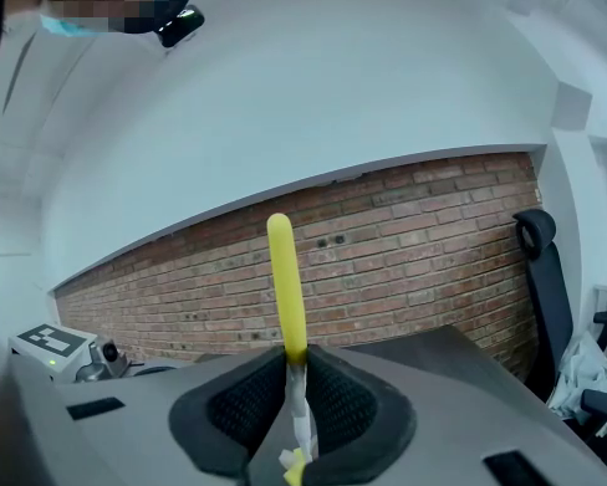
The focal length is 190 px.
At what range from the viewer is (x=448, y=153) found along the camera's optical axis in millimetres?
567

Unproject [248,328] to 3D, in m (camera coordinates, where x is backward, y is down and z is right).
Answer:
(-0.809, 0.402, -0.260)

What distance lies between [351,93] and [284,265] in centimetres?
78.4

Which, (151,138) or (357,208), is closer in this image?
(357,208)

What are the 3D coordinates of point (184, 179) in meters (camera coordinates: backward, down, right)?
(-0.732, -0.287, -0.525)

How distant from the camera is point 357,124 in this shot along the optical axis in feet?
1.938

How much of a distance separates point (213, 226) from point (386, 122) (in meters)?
0.851

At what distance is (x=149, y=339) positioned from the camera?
0.958 m

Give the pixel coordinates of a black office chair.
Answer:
[544,272]

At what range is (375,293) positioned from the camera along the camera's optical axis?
2.312 feet

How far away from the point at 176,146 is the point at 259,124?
45.1cm

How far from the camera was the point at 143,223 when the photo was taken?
0.790 metres

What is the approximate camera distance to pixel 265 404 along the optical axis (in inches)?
2.89

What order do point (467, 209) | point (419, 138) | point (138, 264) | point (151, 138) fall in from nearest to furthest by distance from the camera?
point (419, 138) → point (467, 209) → point (151, 138) → point (138, 264)

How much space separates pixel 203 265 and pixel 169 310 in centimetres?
39.7

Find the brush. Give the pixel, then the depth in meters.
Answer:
[286,286], 0.094 meters

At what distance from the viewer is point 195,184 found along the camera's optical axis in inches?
28.25

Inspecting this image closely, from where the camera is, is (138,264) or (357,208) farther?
(138,264)

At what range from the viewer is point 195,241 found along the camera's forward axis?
0.874 meters
